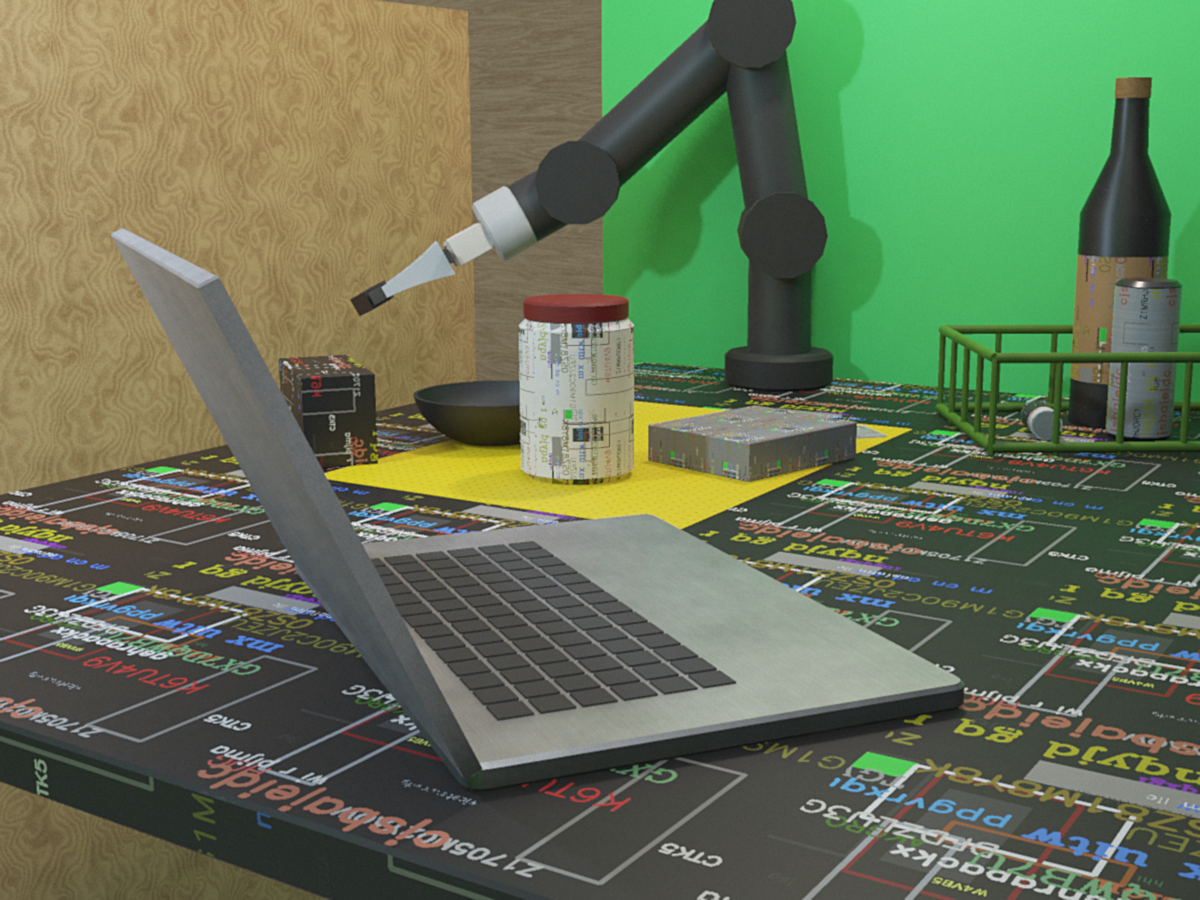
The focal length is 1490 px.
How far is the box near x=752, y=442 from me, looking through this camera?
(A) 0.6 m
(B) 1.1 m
B
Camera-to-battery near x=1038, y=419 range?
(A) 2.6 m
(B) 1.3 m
B
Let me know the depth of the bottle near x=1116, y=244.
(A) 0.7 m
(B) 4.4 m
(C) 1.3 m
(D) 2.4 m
C
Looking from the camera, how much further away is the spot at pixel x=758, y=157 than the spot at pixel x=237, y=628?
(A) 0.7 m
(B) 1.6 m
A
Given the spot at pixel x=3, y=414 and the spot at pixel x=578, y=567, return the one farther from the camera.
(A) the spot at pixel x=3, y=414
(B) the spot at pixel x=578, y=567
A
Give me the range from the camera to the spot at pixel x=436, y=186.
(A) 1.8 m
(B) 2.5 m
A
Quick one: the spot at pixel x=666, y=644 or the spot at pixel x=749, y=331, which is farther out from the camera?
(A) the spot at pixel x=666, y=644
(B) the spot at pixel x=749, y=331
B
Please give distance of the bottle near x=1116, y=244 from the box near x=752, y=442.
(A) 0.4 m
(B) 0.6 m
A
